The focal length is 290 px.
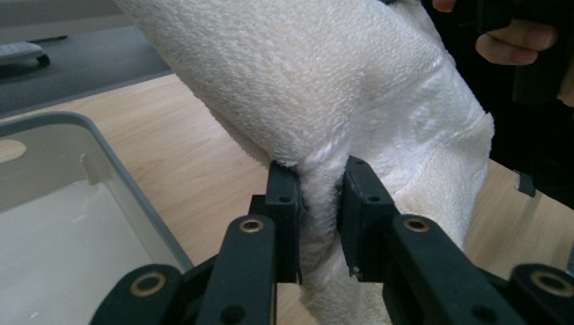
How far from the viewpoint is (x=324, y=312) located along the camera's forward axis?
0.289ft

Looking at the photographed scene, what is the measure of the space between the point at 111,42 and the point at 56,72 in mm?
422

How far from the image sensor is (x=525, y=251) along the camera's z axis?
1.089 feet

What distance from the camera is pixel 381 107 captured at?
0.10m

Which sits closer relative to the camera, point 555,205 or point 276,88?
point 276,88

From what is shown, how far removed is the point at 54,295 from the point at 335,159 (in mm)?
274

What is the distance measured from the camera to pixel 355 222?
78 mm

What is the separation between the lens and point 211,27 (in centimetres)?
7.2

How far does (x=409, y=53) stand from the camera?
104mm

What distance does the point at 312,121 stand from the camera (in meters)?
0.08

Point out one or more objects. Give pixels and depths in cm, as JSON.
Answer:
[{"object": "towel", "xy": [318, 81], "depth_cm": 8.4}, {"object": "bin", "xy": [127, 183], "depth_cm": 22.6}]

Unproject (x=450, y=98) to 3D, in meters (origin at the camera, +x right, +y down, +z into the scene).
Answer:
(0.069, -0.027, 0.123)

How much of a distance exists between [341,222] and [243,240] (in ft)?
0.13

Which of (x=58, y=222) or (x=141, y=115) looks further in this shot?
(x=141, y=115)

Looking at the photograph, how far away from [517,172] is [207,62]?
0.52 metres

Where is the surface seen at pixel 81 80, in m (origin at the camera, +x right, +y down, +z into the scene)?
(-1.011, -0.403, 1.441)

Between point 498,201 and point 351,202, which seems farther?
point 498,201

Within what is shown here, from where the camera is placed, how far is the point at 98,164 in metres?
0.30
